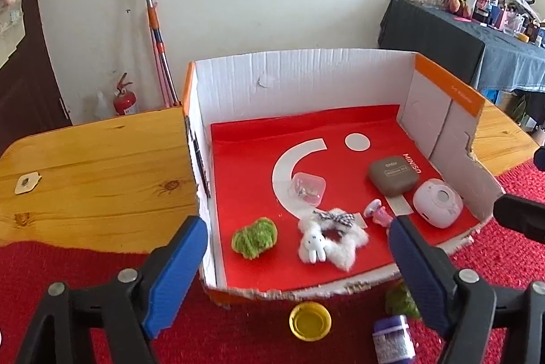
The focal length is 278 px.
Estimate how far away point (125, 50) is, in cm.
109.3
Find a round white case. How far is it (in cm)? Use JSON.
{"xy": [436, 202], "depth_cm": 23.3}
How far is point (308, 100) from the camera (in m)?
0.328
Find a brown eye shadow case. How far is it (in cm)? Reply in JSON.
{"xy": [395, 175], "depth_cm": 27.0}
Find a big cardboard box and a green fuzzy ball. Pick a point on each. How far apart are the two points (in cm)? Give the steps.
Big cardboard box: pixel (297, 70), depth ≈ 30.2 cm
Green fuzzy ball: pixel (254, 238), depth ≈ 20.4 cm
Difference in the image plane ≈ 15.8 cm
Depth difference = 30.2 - 20.4 = 9.8 cm
Straight-line distance = sqrt(difference in the image plane^2 + depth difference^2) = sqrt(15.8^2 + 9.8^2) = 18.6 cm
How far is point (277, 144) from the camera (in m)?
0.327
